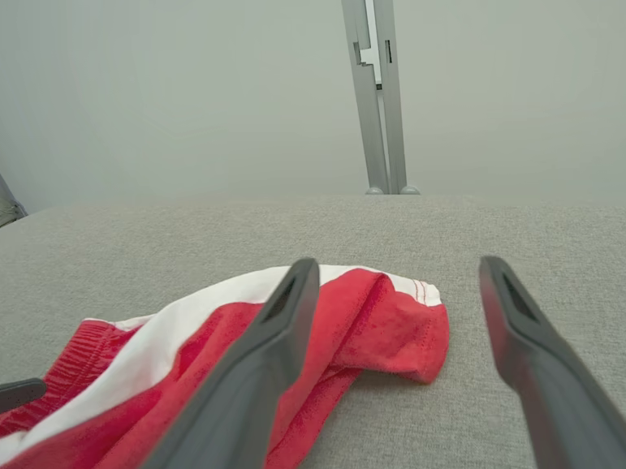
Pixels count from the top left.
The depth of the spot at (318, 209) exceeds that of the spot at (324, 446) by 0.239 m.
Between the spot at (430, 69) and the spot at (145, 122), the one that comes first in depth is the spot at (430, 69).
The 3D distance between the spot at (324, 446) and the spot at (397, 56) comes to 0.629 m.
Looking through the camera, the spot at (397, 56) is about 0.662 m away.
